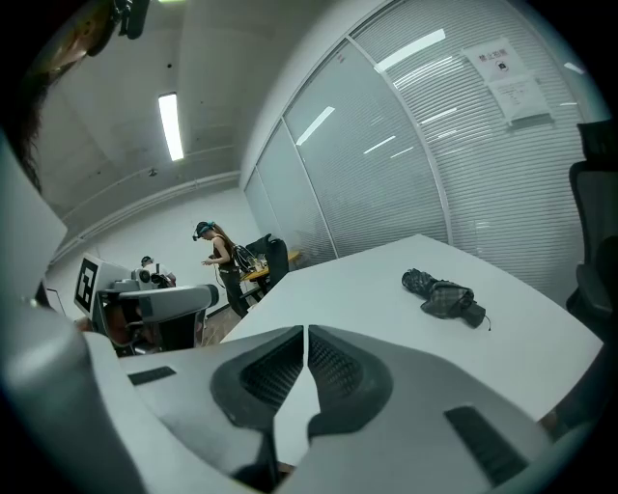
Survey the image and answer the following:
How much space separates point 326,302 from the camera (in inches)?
20.20

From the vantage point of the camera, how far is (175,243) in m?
2.20

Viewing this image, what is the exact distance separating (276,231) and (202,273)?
1.79m

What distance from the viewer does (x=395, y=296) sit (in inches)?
15.23

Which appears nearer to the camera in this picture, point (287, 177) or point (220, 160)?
point (287, 177)

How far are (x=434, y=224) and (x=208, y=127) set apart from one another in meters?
3.17

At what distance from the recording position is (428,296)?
11.81 inches

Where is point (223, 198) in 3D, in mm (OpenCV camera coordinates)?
(-1817, -1034, 2704)

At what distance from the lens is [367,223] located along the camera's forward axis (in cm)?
99.7

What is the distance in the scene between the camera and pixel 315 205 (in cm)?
129.6

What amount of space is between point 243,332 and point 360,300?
469 mm

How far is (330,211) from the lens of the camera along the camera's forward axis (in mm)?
1194

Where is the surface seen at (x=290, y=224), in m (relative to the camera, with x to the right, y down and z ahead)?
(-0.242, -0.278, 1.713)

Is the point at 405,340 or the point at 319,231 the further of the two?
the point at 319,231

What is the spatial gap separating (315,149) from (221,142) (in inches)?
89.96

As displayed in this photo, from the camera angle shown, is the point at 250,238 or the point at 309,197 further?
the point at 250,238

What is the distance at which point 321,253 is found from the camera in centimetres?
152.6

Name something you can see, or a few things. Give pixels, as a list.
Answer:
- cord [489, 323]
